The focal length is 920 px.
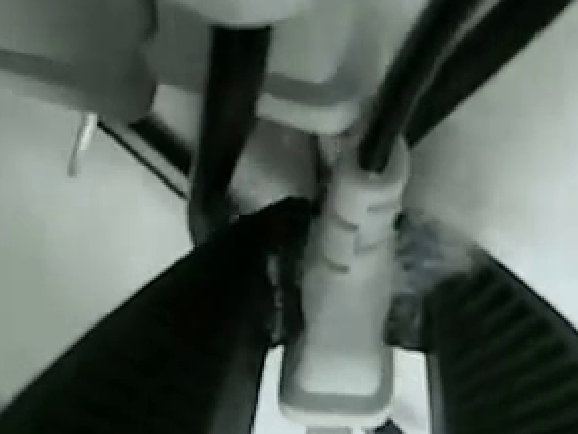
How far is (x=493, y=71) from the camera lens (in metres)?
0.10

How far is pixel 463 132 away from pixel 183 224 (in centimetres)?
4.9

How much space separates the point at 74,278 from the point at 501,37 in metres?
0.09

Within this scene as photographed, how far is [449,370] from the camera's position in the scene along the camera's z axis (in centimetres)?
10.3

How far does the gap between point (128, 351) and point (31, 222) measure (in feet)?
0.18

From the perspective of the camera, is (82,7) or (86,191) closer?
(82,7)

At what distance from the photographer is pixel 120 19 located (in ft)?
0.31

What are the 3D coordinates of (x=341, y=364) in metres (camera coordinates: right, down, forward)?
(0.007, 0.018, 0.120)

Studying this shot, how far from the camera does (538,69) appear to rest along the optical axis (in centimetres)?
10.0

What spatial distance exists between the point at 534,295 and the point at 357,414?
29mm

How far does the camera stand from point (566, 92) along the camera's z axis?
3.98 inches

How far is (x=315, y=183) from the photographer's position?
12.4cm

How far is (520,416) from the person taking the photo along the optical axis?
9.4 cm

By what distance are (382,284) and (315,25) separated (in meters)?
0.04

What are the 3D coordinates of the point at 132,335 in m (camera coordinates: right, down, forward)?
(-0.017, 0.013, 0.106)

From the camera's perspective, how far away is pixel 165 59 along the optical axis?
9.9cm

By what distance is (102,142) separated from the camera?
130 mm

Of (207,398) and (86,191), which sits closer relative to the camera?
(207,398)

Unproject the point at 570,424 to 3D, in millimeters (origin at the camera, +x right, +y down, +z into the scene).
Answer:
(28, 20, 92)

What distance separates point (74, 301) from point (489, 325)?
8.6 cm
